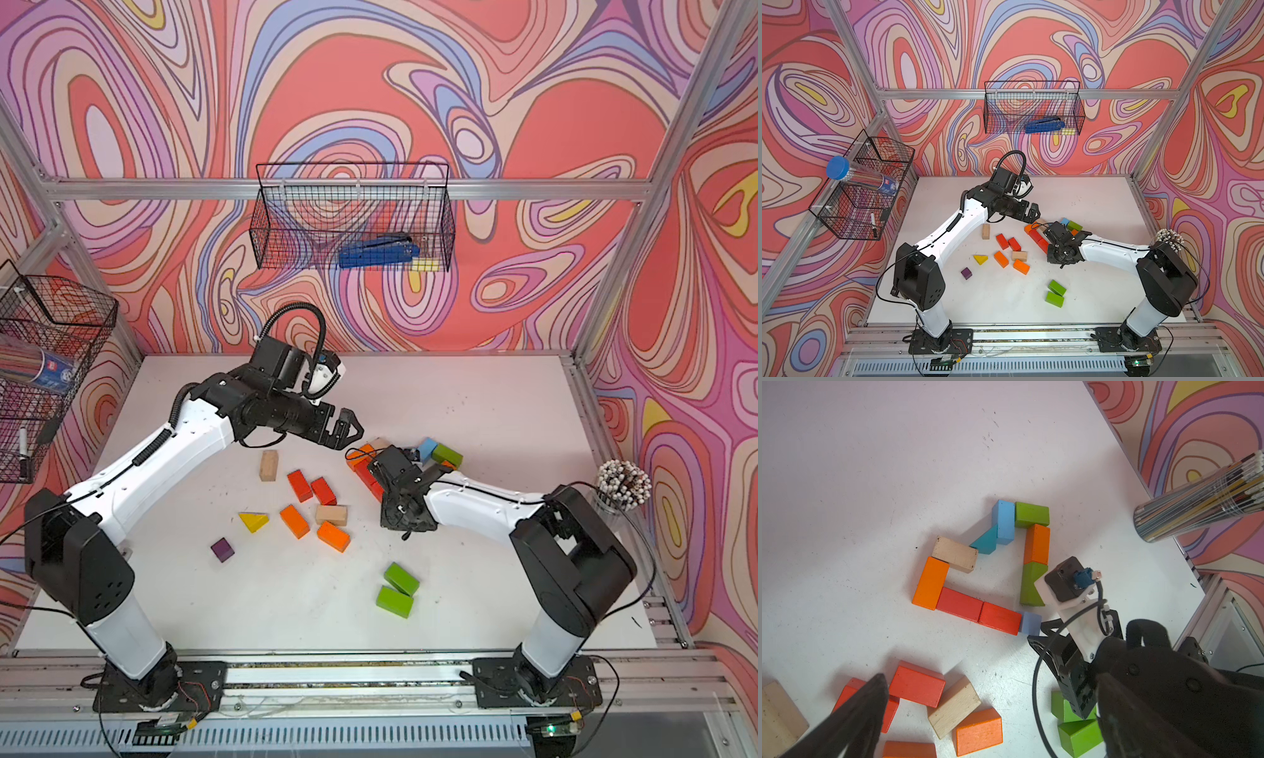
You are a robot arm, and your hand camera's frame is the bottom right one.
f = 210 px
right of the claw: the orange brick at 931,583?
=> no
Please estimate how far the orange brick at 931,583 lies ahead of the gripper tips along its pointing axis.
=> roughly 167 mm
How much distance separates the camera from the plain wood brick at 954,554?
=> roughly 285 mm
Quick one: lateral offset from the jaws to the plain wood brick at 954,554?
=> 45 mm to the left
